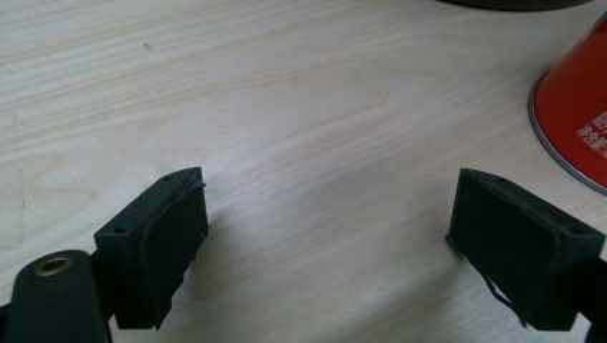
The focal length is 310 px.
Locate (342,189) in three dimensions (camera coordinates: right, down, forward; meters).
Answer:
(0.014, 0.006, 0.111)

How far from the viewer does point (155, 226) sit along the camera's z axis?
65mm

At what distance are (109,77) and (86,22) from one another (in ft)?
0.144

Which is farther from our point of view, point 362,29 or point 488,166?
point 362,29

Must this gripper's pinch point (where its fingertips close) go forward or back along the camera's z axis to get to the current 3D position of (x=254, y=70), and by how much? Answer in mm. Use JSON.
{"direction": "forward", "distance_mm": 25}

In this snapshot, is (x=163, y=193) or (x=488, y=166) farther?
(x=488, y=166)

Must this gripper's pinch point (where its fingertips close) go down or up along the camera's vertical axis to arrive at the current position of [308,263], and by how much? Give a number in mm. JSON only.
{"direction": "down", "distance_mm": 22}

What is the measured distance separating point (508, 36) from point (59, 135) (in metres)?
0.204

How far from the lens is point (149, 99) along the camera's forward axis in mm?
131

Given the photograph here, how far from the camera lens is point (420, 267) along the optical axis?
98 mm

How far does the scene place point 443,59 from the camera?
0.142 metres

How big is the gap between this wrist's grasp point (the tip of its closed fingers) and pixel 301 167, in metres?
0.014

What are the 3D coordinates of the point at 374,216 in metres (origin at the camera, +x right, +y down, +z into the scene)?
(0.024, 0.015, 0.106)

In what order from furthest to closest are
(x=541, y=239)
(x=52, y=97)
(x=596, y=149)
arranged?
(x=52, y=97), (x=596, y=149), (x=541, y=239)

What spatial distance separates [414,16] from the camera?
15.6 cm

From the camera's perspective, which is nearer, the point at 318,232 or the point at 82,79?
the point at 318,232

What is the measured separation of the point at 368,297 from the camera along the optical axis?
0.309 feet

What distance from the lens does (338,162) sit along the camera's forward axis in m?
0.116

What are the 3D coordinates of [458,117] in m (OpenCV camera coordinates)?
(0.063, -0.022, 0.126)

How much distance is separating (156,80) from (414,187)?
117 millimetres

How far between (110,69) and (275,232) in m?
0.108

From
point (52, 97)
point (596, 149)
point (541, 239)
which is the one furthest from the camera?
point (52, 97)

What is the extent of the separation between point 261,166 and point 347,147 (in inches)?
1.31

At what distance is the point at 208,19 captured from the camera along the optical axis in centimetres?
15.5

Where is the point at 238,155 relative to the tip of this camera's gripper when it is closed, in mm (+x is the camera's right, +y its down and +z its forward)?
(-34, -14, 4)

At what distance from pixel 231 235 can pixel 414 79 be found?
101 millimetres

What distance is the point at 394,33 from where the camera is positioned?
0.150 m
